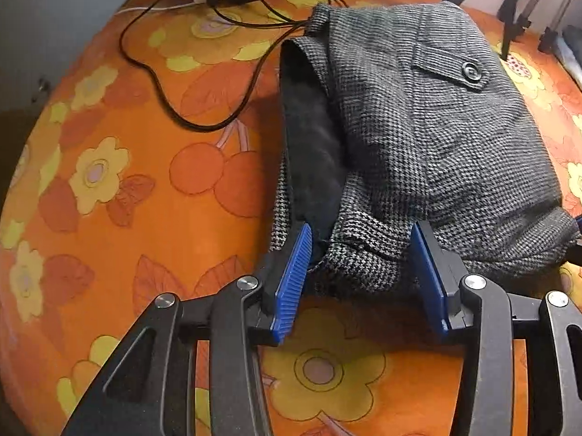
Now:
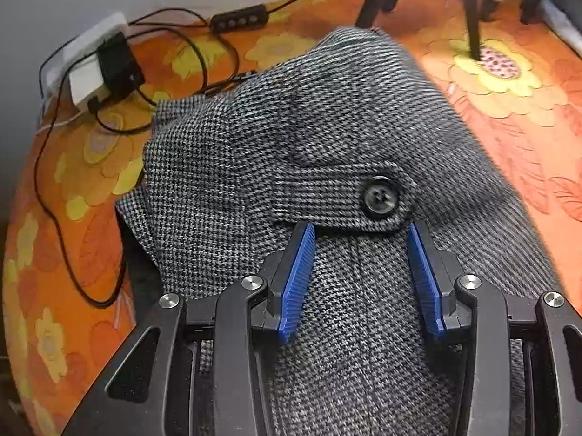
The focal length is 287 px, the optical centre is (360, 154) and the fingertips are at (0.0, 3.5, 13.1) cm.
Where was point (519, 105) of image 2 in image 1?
[528, 93]
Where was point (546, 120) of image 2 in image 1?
[545, 107]
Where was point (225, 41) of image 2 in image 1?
out of view
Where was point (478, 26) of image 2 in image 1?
[509, 40]
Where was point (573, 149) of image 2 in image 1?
[560, 129]
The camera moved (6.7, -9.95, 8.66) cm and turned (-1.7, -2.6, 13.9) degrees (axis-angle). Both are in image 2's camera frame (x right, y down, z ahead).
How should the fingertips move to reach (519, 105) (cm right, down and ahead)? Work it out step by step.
Match in image 1: (528, 93)
Lens distortion: too large to triangulate
Estimated depth: about 22.8 cm
Right of the camera: about 14.4 cm
Down from the camera: about -4.4 cm
Offset = (right, down, depth) - fingertips = (14.4, -4.4, 22.8) - (0.0, 3.5, 13.1) = (14.4, -7.9, 9.7) cm
Between the fingers? no
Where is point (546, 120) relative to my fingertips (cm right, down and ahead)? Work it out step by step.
Match in image 1: (545, 107)
Lens distortion: too large to triangulate
Estimated depth: about 21.9 cm
Right of the camera: about 16.8 cm
Down from the camera: about -3.1 cm
Offset = (right, down, depth) - fingertips = (16.8, -3.1, 21.9) - (0.0, 3.5, 13.1) = (16.8, -6.6, 8.8) cm
Between the fingers? no
